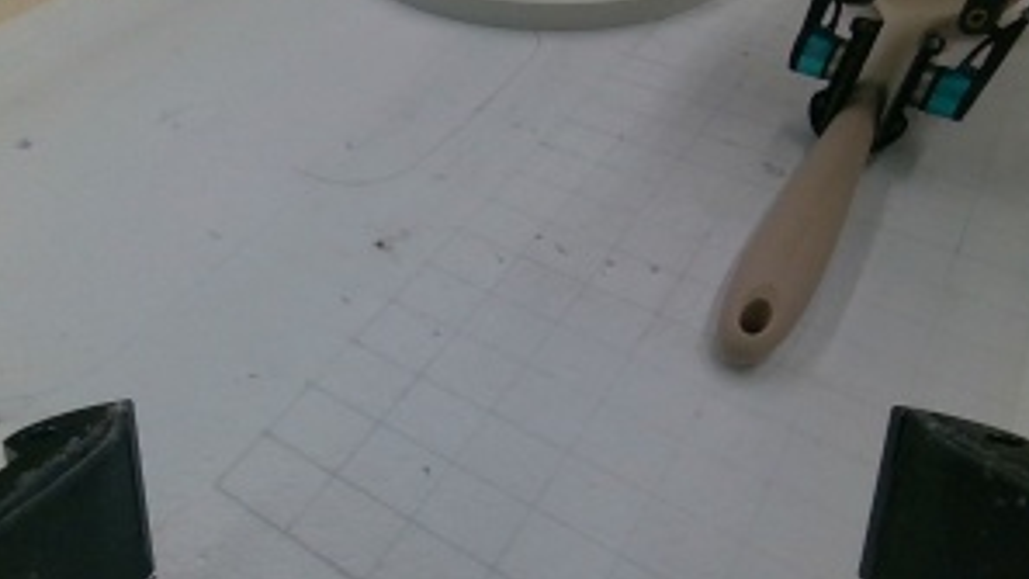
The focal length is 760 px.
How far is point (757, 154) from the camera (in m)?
0.279
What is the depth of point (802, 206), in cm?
23.6
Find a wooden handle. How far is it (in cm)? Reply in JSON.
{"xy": [777, 268], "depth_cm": 21.8}
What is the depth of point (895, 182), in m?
0.268
